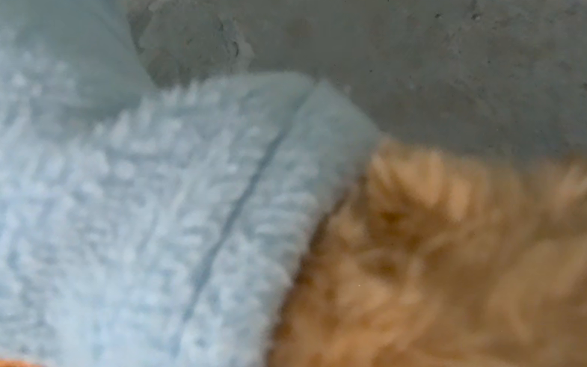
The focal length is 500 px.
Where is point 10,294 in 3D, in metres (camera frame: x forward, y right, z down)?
(0.055, -0.033, 0.012)

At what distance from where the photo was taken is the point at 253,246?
0.052 metres

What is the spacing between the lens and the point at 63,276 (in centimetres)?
5.4

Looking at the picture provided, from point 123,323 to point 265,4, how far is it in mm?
113

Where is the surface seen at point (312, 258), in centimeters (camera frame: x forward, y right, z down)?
(5.5, 0.2, 0.8)

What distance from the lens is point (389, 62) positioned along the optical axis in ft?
0.437

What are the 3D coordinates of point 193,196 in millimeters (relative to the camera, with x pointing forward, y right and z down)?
(52, -11, 1)

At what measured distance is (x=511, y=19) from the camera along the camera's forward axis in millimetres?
126

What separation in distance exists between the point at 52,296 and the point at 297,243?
2.9 centimetres

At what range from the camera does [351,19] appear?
138 millimetres

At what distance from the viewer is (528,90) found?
0.403 feet

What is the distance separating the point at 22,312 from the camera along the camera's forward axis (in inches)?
2.16

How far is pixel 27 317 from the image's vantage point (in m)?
0.055

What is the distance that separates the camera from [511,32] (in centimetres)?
12.6
